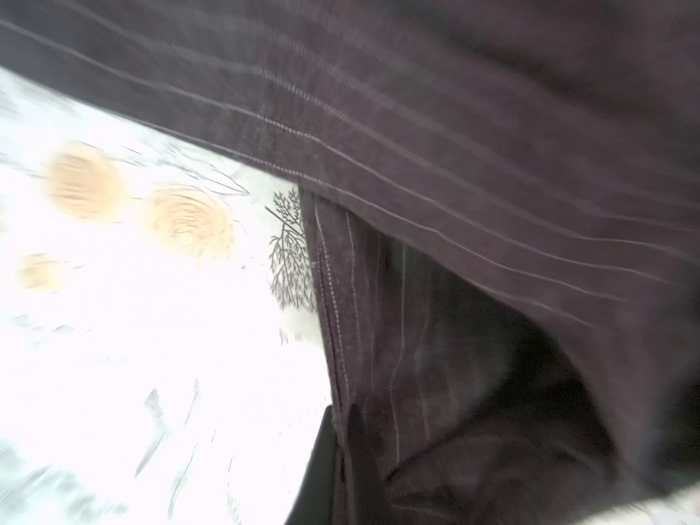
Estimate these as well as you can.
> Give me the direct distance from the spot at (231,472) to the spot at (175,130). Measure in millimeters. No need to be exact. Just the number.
152
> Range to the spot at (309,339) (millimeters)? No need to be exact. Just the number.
138
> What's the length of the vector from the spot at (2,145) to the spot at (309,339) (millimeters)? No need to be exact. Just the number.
142
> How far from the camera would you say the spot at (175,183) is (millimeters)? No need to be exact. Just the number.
119
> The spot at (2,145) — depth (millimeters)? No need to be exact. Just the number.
110
